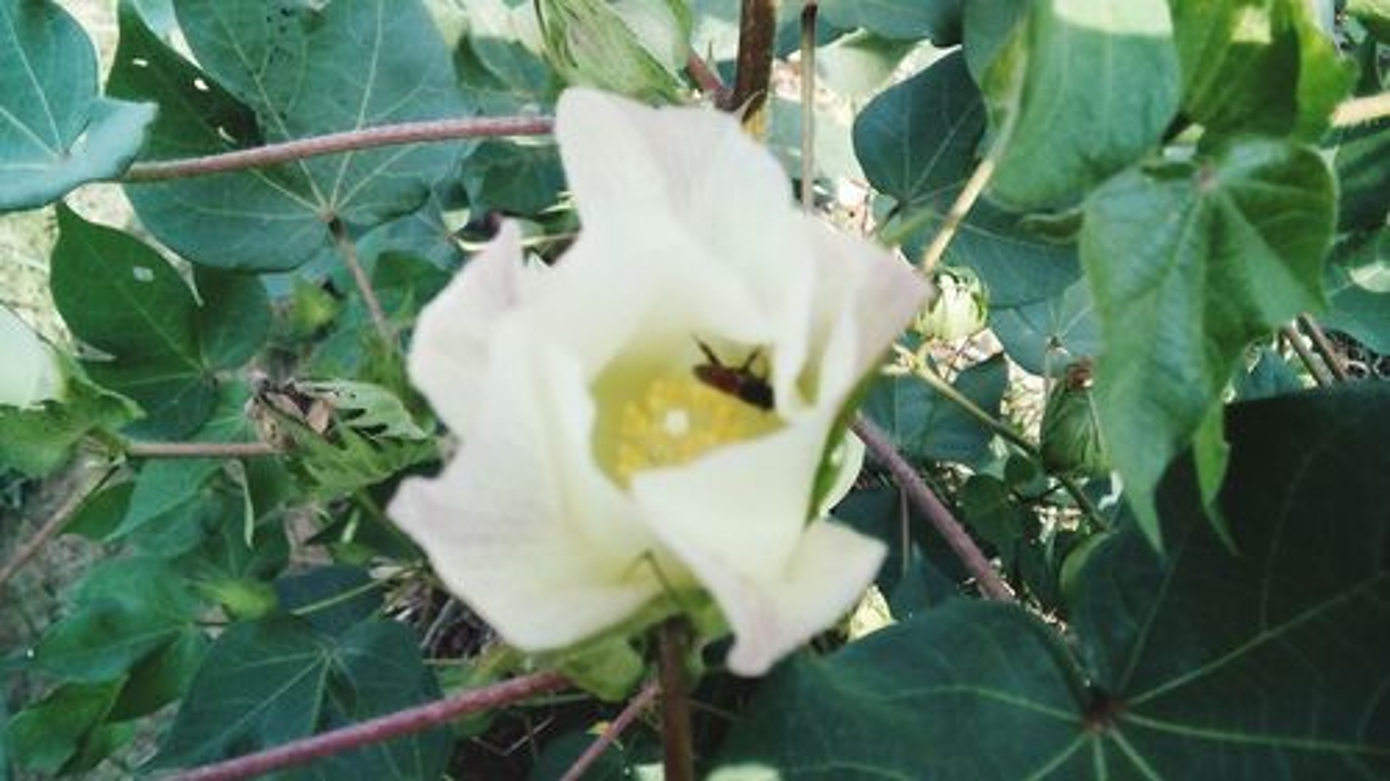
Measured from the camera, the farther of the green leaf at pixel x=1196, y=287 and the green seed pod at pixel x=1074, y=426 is the green seed pod.
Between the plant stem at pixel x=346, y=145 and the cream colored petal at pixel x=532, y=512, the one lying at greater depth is the plant stem.
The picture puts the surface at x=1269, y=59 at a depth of 35 centimeters.
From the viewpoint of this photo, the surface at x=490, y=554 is 29 centimeters away.
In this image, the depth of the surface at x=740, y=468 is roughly 28 centimeters.
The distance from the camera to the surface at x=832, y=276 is 29 centimeters.
